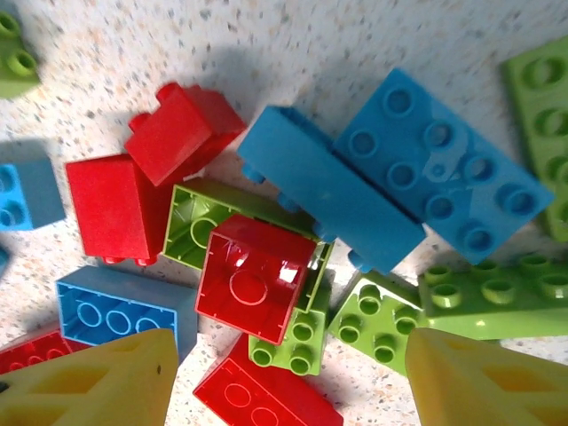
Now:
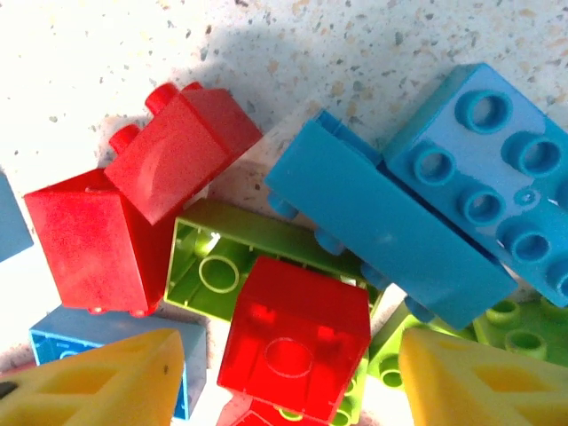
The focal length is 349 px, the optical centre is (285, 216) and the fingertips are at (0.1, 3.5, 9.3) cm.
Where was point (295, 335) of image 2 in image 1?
[254, 267]
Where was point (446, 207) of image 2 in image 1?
[374, 174]
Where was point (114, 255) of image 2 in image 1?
[126, 212]
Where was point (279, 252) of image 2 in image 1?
[252, 213]
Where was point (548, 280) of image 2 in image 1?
[457, 237]
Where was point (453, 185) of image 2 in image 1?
[379, 158]
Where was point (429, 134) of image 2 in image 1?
[359, 119]
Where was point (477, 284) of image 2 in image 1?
[395, 233]
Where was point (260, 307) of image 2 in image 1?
[228, 242]
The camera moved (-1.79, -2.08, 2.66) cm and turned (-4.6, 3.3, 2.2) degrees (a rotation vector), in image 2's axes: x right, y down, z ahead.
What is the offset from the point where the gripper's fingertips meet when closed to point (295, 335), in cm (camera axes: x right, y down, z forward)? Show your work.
In image 1: (254, 267)
Lens distortion: small
With the camera's turn undone = (254, 267) rotated by (4.6, -3.3, -2.2) degrees = (235, 240)
Parallax in y = 240 - 335 = -95 px
Pixels from centre = 240 - 216 = 24 px
Depth = (focal length × move down - pixels from centre × move ahead) / parallax = (349 × (-2.08) - 24 × 2.66) / (-95) = (-725.92 - 63.84) / (-95) = -789.76 / (-95) = 8.3 cm
Right of the camera = (x - centre x) × depth / focal length = (295 - 285) × 8.3 / 349 = 0.2 cm
Down from the camera = (y - centre y) × depth / focal length = (335 - 216) × 8.3 / 349 = 2.8 cm
From the fingertips = (right, down, depth) - fingertips = (0.2, 2.8, 8.3) - (0.1, 3.5, 9.3) = (0.1, -0.7, -1.0) cm
Would the fingertips close on that exact spot? yes
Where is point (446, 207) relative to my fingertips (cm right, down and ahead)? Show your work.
In image 1: (374, 174)
Lens distortion: small
With the camera's turn undone = (374, 174) rotated by (4.6, -3.3, -2.2) degrees = (352, 143)
Parallax in x = 352 - 446 = -94 px
Pixels from centre = 352 - 285 = 67 px
Depth = (focal length × move right - pixels from centre × move ahead) / parallax = (349 × (-1.79) - 67 × 2.66) / (-94) = (-624.71 - 178.22) / (-94) = -802.93 / (-94) = 8.5 cm
Right of the camera = (x - centre x) × depth / focal length = (446 - 285) × 8.5 / 349 = 3.9 cm
Down from the camera = (y - centre y) × depth / focal length = (207 - 216) × 8.5 / 349 = -0.2 cm
From the fingertips = (right, down, depth) - fingertips = (3.9, -0.2, 8.5) - (0.1, 3.5, 9.3) = (3.8, -3.7, -0.8) cm
Would the fingertips close on that exact spot? no
